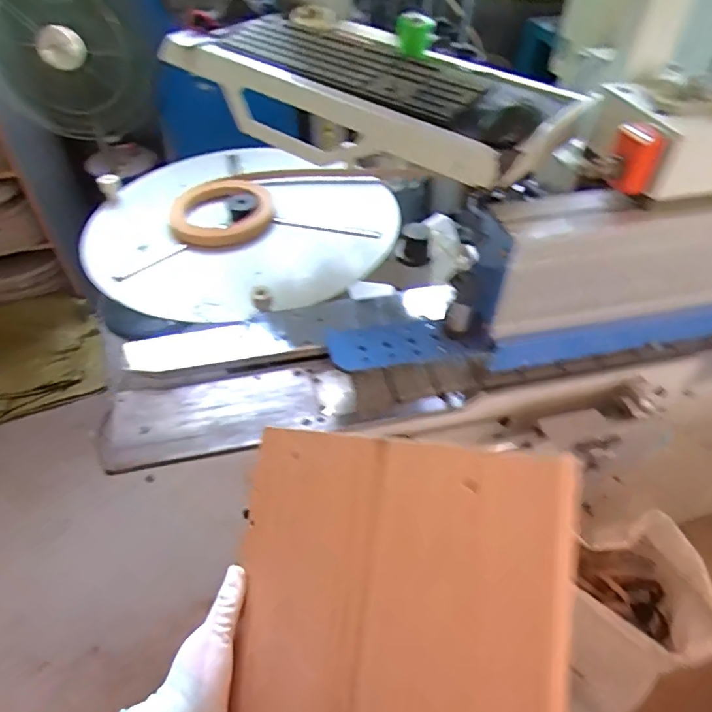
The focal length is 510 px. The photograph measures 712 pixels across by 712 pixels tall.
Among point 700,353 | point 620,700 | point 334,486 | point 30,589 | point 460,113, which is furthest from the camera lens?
point 30,589

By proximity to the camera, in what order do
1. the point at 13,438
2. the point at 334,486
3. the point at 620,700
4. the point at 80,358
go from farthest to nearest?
the point at 80,358 > the point at 13,438 > the point at 620,700 > the point at 334,486

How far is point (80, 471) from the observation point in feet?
5.159

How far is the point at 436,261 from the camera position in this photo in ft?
3.534

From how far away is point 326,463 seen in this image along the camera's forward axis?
44.2cm

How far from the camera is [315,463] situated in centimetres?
45.3

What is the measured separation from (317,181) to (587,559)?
100.7 centimetres

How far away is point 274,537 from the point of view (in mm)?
471

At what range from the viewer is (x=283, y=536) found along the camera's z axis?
1.529ft

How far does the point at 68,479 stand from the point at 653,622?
1.608 metres

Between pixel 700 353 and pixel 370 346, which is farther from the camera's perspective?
pixel 700 353

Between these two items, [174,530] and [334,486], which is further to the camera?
[174,530]

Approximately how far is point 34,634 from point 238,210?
1.235 metres

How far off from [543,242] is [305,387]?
377mm

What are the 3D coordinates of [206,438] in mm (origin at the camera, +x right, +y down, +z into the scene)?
(-202, 112, 684)

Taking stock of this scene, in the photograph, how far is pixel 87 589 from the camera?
1.411 metres

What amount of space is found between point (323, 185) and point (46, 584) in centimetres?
133.1

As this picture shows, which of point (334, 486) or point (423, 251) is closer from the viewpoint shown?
point (334, 486)

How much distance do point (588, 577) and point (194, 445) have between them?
0.843 metres

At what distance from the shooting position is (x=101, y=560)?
1456mm

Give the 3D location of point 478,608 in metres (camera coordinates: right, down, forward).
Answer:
(0.075, 0.154, 0.308)

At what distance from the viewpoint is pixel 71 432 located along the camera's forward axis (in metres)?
1.625

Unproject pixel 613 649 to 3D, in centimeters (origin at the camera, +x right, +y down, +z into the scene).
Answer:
(38.4, 43.8, 75.4)
